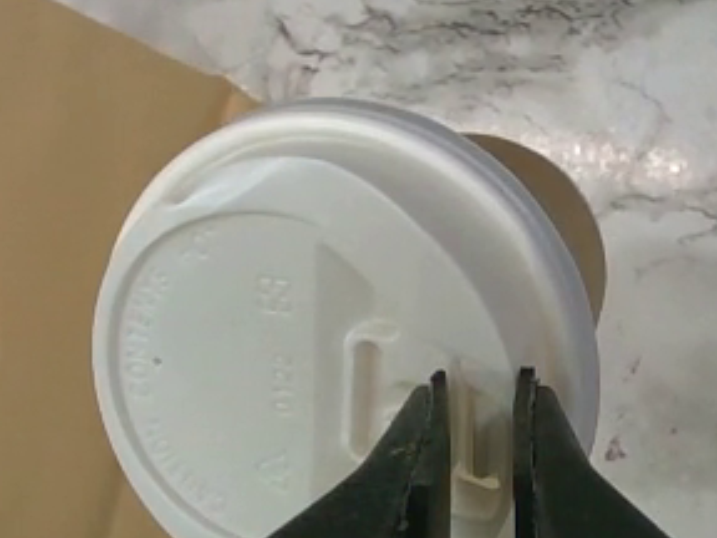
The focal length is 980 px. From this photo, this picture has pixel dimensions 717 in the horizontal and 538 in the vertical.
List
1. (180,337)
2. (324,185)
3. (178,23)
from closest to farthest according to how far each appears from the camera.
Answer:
(324,185)
(180,337)
(178,23)

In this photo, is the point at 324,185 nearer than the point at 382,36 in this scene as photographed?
Yes

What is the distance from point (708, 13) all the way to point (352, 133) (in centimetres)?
22.6

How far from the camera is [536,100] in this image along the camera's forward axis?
355 mm

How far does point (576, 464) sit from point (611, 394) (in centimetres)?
24.4

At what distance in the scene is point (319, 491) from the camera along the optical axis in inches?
6.45

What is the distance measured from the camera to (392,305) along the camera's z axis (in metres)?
0.146

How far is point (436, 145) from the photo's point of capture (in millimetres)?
147

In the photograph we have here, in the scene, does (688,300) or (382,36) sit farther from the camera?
(382,36)

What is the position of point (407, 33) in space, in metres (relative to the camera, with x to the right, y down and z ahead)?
(0.019, -0.091, 0.380)

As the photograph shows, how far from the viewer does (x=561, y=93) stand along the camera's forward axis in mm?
351

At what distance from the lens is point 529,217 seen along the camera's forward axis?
0.145 m

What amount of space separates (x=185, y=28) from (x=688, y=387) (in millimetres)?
254

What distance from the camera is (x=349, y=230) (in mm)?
146

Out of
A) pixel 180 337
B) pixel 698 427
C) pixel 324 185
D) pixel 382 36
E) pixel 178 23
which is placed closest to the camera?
pixel 324 185

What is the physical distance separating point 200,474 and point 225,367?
0.021 metres

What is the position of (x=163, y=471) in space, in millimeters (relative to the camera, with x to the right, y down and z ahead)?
(-33, 35, 177)

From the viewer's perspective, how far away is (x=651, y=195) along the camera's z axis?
1.097 ft

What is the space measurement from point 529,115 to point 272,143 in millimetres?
218

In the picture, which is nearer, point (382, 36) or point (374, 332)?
point (374, 332)

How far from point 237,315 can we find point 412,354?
31 millimetres

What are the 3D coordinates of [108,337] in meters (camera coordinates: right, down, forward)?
(-0.042, 0.012, 0.177)

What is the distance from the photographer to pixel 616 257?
33.9 cm
